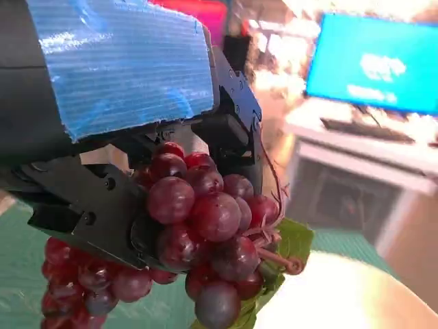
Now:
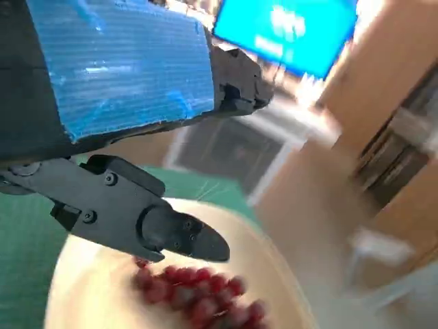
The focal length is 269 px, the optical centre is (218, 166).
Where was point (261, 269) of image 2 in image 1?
out of view
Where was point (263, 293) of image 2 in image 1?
out of view
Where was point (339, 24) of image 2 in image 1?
out of view
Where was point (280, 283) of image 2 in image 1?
out of view
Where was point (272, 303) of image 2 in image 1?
out of view
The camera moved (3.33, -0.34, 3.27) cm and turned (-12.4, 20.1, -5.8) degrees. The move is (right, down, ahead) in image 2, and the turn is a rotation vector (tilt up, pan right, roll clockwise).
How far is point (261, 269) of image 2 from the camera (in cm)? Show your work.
Match in image 1: out of view, so can't triangulate
Estimated depth ≈ 31.3 cm
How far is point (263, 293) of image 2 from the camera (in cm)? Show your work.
Match in image 1: out of view, so can't triangulate
Estimated depth ≈ 30.2 cm
